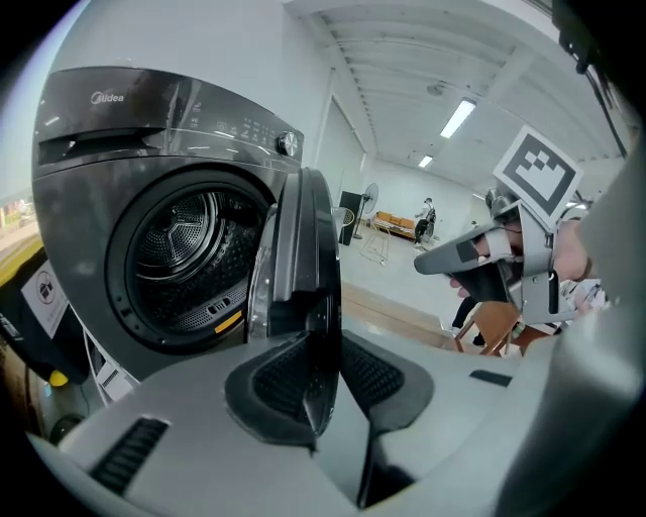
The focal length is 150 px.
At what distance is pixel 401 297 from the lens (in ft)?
5.597

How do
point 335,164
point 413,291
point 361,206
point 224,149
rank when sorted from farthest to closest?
point 361,206 > point 335,164 > point 413,291 > point 224,149

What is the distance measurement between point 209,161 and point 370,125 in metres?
4.296

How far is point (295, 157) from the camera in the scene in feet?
1.308

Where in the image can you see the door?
(303, 252)

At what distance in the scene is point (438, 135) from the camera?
2.213 m

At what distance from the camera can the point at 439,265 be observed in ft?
0.469

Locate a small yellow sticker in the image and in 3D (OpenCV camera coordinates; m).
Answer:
(229,321), at (-0.281, 0.190, 0.399)

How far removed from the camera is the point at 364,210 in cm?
383.2

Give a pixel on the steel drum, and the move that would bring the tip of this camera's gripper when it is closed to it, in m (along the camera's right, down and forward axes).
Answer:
(186, 242), offset (-0.664, -0.131, 0.475)

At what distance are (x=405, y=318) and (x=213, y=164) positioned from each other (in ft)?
4.675

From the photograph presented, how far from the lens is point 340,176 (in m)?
3.152

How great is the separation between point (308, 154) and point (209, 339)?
197.6 centimetres

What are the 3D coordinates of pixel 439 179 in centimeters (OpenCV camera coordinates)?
(411.2, -281.2, 421.1)

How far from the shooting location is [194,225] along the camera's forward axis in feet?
1.972

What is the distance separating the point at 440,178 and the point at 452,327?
536.2cm

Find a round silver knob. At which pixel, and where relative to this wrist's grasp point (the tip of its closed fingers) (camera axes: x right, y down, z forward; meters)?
(291, 144), offset (-0.090, -0.350, 0.227)

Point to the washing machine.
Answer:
[90,202]

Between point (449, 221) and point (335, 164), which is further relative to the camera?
point (449, 221)

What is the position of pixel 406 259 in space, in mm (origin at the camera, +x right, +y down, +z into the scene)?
(1839, 1, 3101)

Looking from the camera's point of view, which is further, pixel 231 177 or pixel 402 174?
pixel 402 174

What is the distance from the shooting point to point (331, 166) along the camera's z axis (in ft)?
8.356
